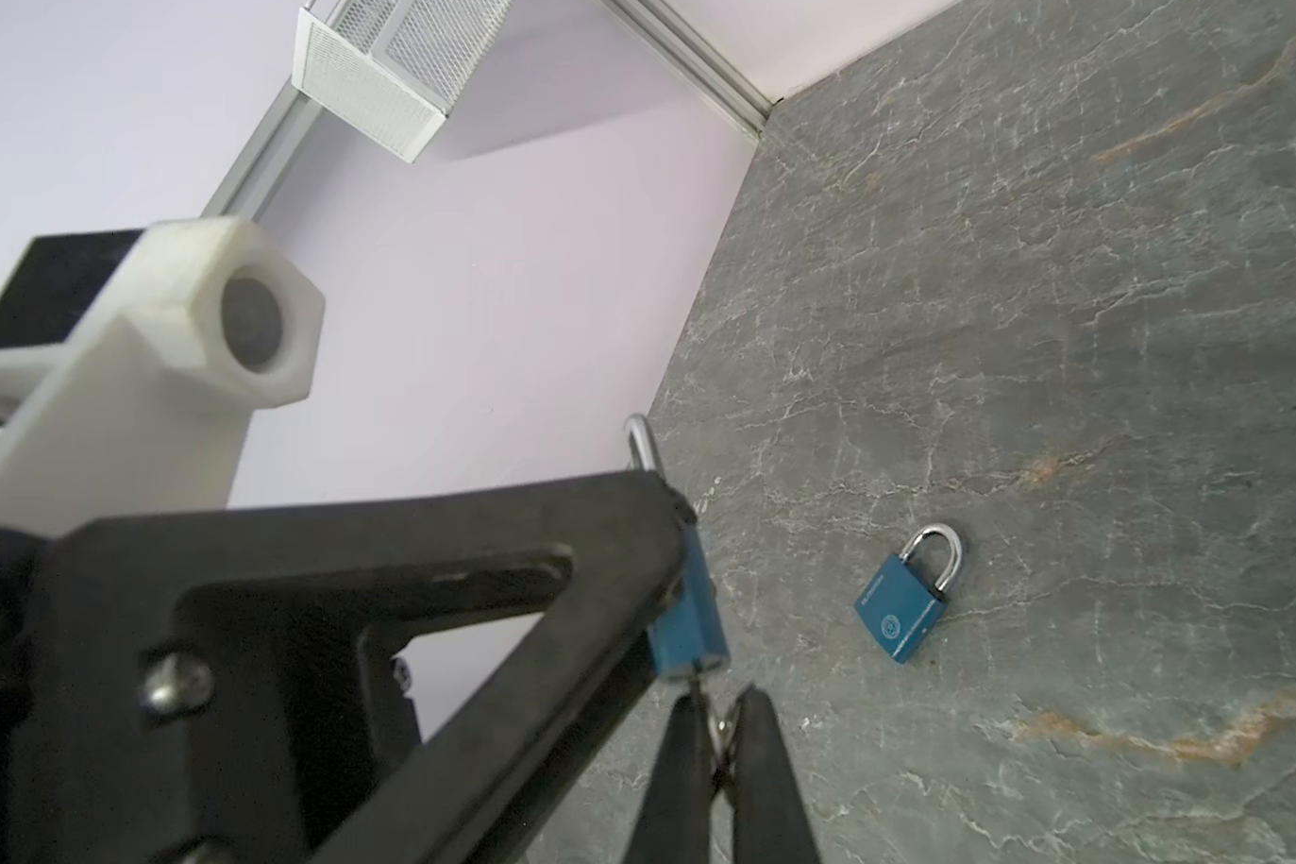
Question: For a two-finger grasp, how wide is the smaller blue padlock at (898, 606) in meters? Digits only.
Answer: 0.035

Question: How long is the smaller blue padlock at (898, 606) physically in meters? Digits only.
Answer: 0.063

Question: Depth to the smaller blue padlock at (898, 606), please. I need it in meters. Digits only.
Answer: 0.310

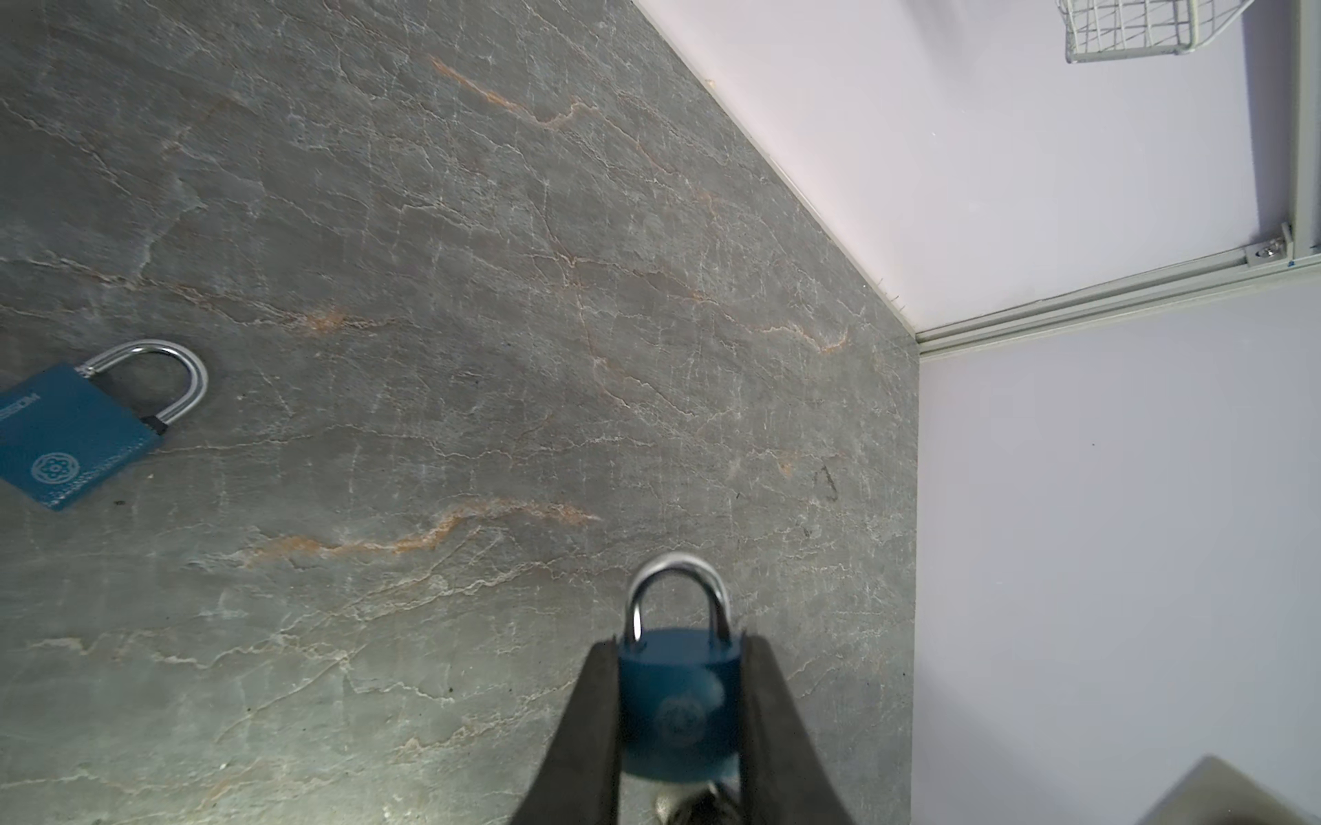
Question: For a two-finger grasp, how wide is the padlock at (676, 663) in meters? Digits only.
Answer: 0.022

Question: Depth to the silver shackle at (148, 345), please. I need it in meters. Digits only.
Answer: 0.184

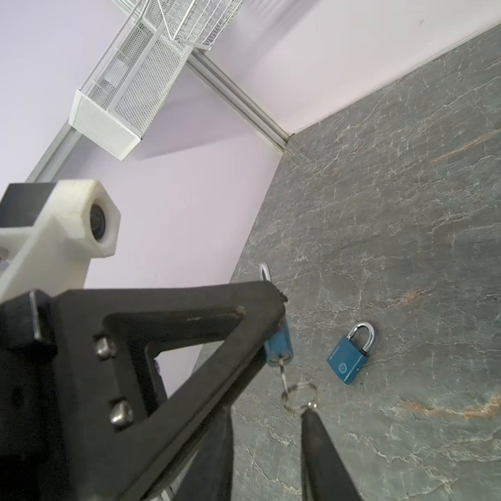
Question: Depth to the padlock at (345, 360), please. I need it in meters. Digits only.
Answer: 0.335

